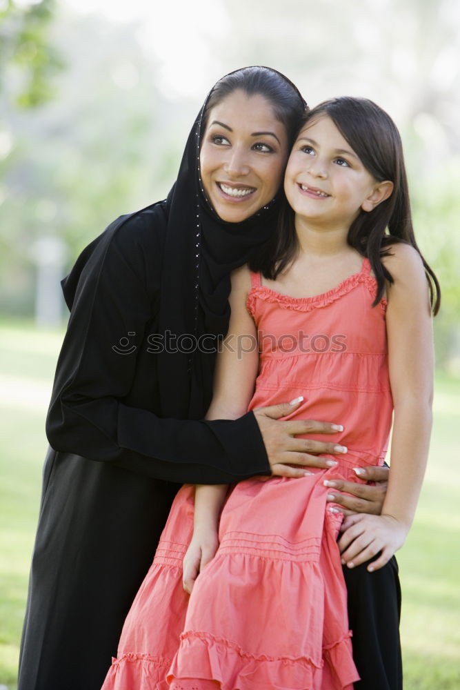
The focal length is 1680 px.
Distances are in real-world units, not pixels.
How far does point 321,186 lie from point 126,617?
1.37 meters

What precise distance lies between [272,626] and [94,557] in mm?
985

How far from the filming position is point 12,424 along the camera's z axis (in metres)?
21.9

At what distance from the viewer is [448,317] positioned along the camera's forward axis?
41.2 meters

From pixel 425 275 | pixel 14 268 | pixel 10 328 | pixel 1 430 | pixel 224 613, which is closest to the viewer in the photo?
pixel 224 613

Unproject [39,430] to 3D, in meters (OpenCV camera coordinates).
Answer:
(-2.41, 1.09, 21.28)

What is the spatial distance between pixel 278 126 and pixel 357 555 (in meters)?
1.46

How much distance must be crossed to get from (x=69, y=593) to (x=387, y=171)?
1568mm

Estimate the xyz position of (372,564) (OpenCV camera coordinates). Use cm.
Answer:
(37, 57, 441)

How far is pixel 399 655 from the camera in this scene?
4.49 metres

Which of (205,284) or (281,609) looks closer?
(281,609)

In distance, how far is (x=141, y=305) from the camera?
4.92 meters

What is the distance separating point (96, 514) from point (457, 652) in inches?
164

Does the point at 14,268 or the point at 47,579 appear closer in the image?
the point at 47,579

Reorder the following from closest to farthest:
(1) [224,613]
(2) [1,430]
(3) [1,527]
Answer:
(1) [224,613] < (3) [1,527] < (2) [1,430]

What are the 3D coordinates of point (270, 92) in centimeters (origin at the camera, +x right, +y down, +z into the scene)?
(12, -77, 515)

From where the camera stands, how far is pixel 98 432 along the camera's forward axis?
15.7 ft

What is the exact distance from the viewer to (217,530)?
4687 millimetres

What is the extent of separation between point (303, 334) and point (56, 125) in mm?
73641

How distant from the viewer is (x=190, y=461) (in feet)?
15.4

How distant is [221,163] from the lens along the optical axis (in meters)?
5.13

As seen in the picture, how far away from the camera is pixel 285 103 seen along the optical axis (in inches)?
205

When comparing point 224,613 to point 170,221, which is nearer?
point 224,613
